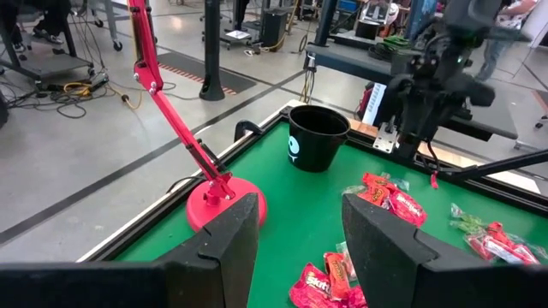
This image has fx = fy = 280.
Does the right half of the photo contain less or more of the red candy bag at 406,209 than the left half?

more

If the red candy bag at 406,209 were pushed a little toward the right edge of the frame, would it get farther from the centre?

yes

